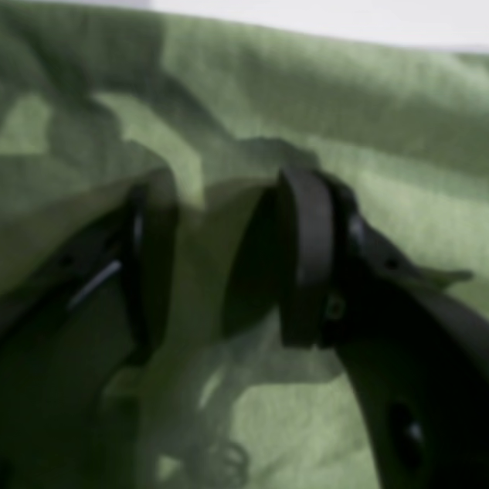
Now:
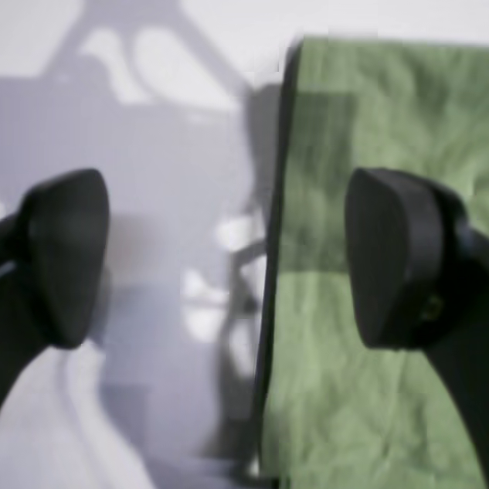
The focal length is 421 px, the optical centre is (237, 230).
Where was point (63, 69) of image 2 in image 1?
out of view
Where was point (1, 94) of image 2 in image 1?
out of view
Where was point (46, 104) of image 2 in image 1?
out of view
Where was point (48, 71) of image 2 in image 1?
out of view
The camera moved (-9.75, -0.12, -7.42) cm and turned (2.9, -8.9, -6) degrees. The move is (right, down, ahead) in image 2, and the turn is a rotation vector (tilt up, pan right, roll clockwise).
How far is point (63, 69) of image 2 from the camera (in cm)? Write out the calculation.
Match in image 1: out of view, so can't triangulate
Depth by eye ≈ 20.2 cm
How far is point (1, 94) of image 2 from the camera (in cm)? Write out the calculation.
Match in image 1: out of view, so can't triangulate
Depth by eye ≈ 20.4 cm
